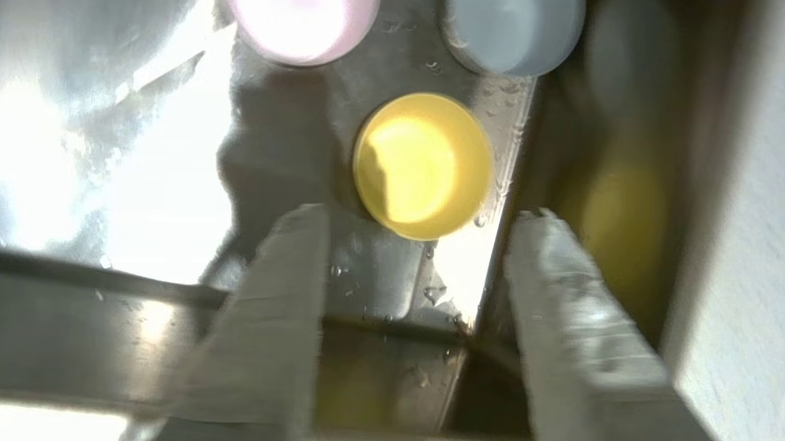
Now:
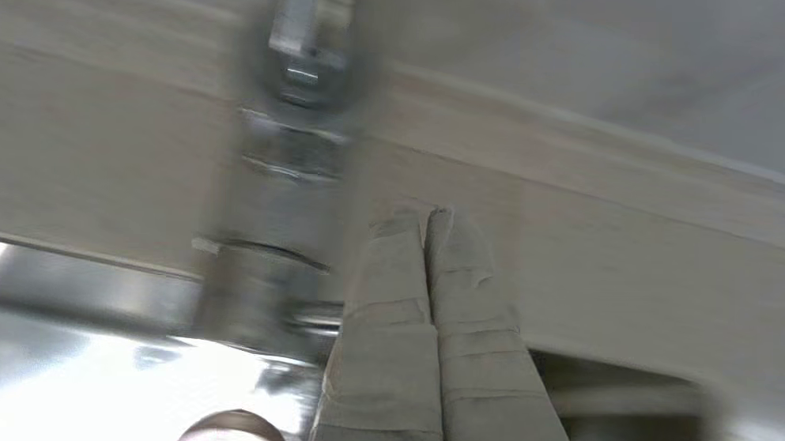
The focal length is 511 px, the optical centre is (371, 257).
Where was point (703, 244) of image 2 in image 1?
out of view
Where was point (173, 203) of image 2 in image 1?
out of view
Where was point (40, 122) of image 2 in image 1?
out of view
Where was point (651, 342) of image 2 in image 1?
out of view
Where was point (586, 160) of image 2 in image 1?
out of view
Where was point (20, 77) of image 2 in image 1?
out of view
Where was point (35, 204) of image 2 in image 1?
out of view
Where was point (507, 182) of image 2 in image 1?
out of view
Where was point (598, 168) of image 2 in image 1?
out of view
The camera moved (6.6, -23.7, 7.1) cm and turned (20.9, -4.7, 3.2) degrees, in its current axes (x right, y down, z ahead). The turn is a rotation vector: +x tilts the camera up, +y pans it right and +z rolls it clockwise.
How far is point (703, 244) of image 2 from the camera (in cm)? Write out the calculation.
In image 1: out of view, so can't triangulate
Depth ≈ 29.0 cm
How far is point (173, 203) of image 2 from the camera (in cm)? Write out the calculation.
In image 1: out of view, so can't triangulate
Depth ≈ 23.8 cm
